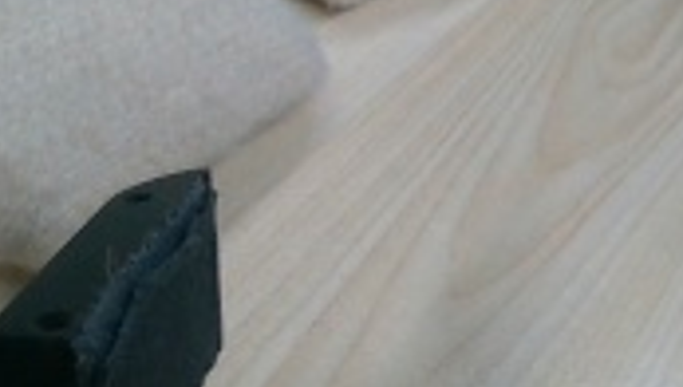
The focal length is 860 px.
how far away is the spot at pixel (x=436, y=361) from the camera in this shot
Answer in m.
about 0.146 metres
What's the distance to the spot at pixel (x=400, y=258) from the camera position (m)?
about 0.157 metres
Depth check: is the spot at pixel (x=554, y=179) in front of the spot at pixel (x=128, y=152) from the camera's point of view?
no
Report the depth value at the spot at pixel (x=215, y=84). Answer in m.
about 0.147 metres
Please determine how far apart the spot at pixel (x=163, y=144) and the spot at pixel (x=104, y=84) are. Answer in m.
about 0.013 metres
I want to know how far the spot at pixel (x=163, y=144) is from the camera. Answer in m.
about 0.136 metres
